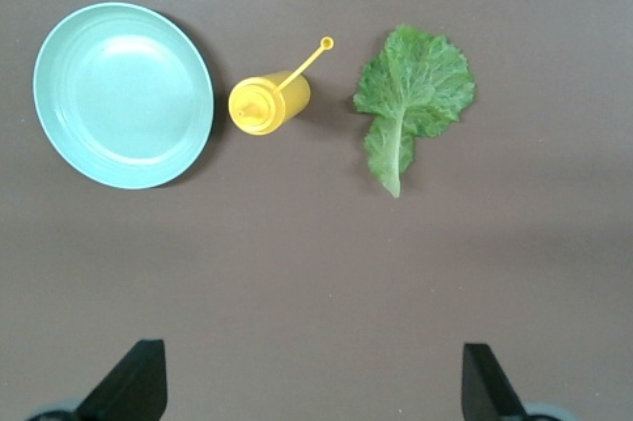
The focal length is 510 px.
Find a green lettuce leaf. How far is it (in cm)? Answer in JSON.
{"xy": [417, 86], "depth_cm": 52.0}
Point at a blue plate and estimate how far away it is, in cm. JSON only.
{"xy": [120, 80], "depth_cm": 55.3}
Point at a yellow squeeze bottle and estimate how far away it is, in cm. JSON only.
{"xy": [263, 102], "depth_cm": 39.9}
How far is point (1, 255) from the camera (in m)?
0.621
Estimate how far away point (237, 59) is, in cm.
54.5
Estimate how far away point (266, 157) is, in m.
0.569
